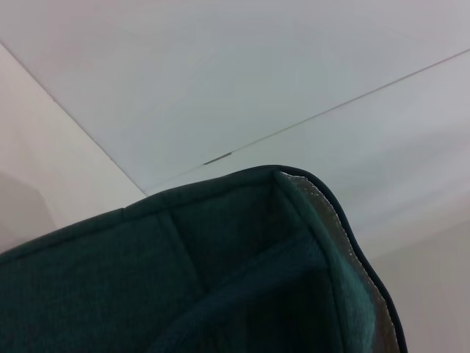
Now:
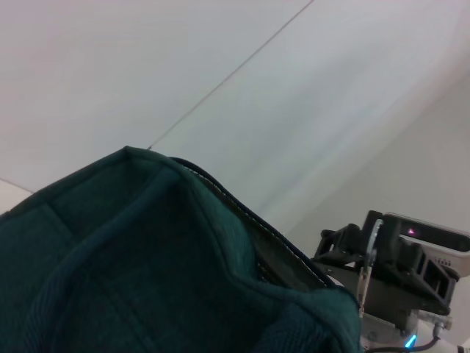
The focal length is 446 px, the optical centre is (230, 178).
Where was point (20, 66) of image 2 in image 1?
[148, 35]
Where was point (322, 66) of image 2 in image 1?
[419, 130]
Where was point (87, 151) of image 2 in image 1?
[171, 136]
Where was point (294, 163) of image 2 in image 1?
[351, 216]
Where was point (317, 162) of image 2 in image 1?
[373, 223]
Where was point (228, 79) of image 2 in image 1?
[326, 111]
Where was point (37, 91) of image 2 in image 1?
[152, 64]
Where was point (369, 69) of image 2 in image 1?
[462, 149]
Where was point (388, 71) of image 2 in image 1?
out of view
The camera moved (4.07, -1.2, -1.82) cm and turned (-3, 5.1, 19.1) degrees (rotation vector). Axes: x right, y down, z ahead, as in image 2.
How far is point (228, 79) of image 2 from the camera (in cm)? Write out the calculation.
In image 1: (326, 111)
Lens distortion: small
Without the rotation = (326, 111) rotated by (3, -5.1, -19.1) degrees = (256, 67)
Shift in x = 256 - 228 = 28 px
Pixels from centre = 256 - 230 = 26 px
Depth = (focal length * move right - pixels from centre * move ahead) / shift = (446 * 4.07 - 26 * (-1.82)) / 28 = (1815.22 - (-47.32)) / 28 = 1862.54 / 28 = 66.5 cm
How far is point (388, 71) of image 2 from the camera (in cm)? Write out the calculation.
In image 1: out of view, so can't triangulate
Estimated depth ≈ 109.4 cm
